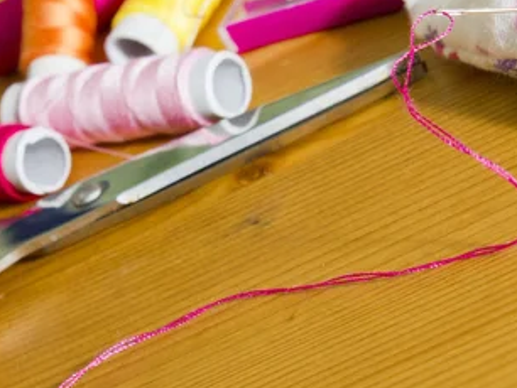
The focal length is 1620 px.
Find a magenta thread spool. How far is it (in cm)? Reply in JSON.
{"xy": [7, 14], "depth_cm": 29.8}
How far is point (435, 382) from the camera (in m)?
0.207
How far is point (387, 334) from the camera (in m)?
0.214
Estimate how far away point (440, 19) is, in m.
0.242
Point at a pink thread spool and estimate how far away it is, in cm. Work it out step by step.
Location: (134, 97)
Edges: (0, 113), (250, 83)
Size in pixels = √((250 − 0)² + (113 − 83)²) = 252 px
Physical size ≈ 4.1 cm
Depth = focal length × physical size / size in pixels = 1620 × 4.1 / 252 = 26.4 cm
